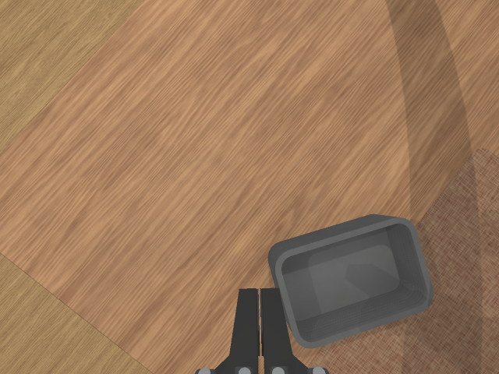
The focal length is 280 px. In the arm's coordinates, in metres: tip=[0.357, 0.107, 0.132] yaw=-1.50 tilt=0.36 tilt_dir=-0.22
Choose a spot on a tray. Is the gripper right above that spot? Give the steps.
Tray: pixel (350, 278)
Spot straight below the gripper: (244, 250)
Offset right in the image ≈ 0.115 m
Offset up in the image ≈ -0.034 m
Image right, in the arm's axes = (cos(yaw), sin(yaw)) = (cos(-1.50), sin(-1.50)) = (0.071, -0.997)
Image up, in the arm's axes = (-sin(yaw), cos(yaw)) = (0.997, 0.071)
Move = offset right · image right + offset up · image up = 0.115 · (0.071, -0.997) + (-0.034) · (0.997, 0.071) = (-0.026, -0.117) m
Goal = tip + move = (0.357, 0.107) + (-0.026, -0.117) = (0.331, -0.010) m
Distance to move = √((-0.026)² + (-0.117)²) = 0.120 m
Lined up (within 0.02 m)? 0.120 ≥ 0.02, so no
